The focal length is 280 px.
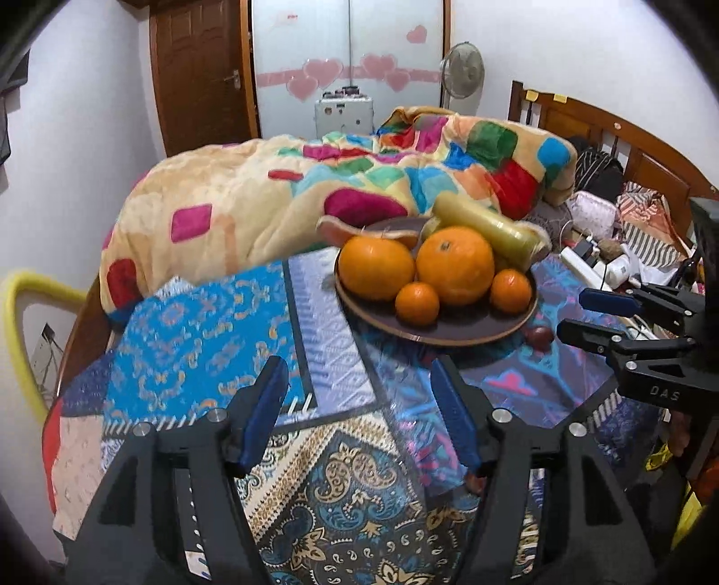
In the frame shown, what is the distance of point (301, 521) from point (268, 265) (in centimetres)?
25.2

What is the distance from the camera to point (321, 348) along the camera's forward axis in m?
0.210

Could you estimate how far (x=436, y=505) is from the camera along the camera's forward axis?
116 millimetres

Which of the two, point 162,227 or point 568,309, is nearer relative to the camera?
point 568,309

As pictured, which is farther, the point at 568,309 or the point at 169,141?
the point at 169,141

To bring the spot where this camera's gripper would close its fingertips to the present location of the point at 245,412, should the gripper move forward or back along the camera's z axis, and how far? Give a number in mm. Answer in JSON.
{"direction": "back", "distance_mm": 56}

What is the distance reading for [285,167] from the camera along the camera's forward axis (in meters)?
0.629

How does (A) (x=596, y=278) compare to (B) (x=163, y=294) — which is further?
(A) (x=596, y=278)

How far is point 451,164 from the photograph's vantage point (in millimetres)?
653

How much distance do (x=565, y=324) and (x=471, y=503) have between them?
12.9 centimetres

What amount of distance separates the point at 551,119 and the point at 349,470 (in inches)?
66.70

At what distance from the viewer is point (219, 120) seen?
74.26 inches

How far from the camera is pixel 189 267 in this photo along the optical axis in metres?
0.425

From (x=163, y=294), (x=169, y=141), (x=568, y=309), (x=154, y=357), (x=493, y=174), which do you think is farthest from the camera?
(x=169, y=141)

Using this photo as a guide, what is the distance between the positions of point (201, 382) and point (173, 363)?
4.1cm

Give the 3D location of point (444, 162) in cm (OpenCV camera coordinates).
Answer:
(24.5, -37.1, 72.0)

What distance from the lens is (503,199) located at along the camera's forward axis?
0.557 m

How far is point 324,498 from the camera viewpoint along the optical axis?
0.408 feet

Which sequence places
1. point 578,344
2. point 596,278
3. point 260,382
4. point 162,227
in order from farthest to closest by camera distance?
point 596,278, point 162,227, point 578,344, point 260,382

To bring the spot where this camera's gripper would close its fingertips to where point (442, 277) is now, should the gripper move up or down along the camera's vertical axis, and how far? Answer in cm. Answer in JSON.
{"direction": "up", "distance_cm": 4.4}

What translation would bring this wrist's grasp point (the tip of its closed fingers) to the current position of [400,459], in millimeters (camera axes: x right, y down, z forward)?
(24, 67, 12)

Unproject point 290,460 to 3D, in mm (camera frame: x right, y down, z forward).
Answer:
(-43, 105, 143)

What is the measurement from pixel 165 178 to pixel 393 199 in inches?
21.35

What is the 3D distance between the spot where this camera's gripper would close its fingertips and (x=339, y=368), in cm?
7.1

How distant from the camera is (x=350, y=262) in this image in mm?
210

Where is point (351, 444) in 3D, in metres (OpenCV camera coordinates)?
(-0.006, 0.095, 0.152)

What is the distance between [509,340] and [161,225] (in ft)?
1.999
